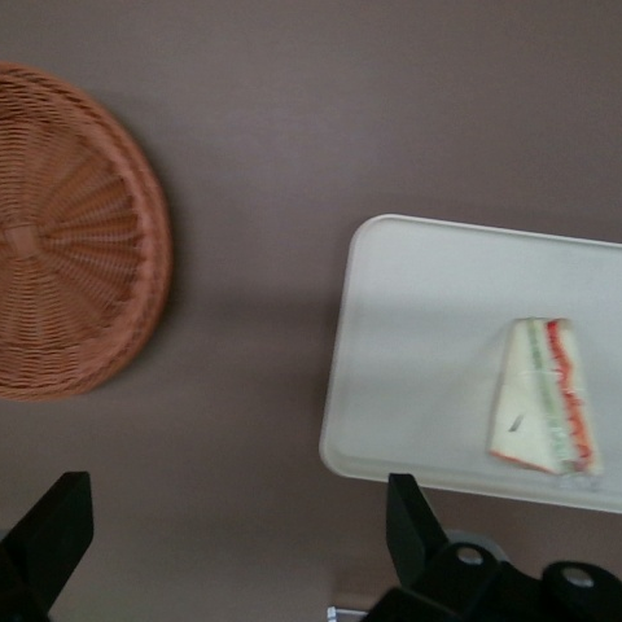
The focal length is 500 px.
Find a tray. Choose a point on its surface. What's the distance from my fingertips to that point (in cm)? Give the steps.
Where the fingertips would meet: pixel (243, 478), depth ≈ 16.3 cm
Tray: pixel (420, 337), depth ≈ 48.7 cm
Ahead = object depth − fingertip depth = 48.7 − 16.3 = 32.4 cm
Right of the fingertips ≈ 14.7 cm
Down from the fingertips ≈ -3.3 cm
Straight-line distance = √(ahead² + right² + down²) = √(32.4² + 14.7² + (-3.3)²) = 35.7 cm
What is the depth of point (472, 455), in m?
0.51
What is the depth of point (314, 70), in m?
0.44
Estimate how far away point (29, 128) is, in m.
0.45
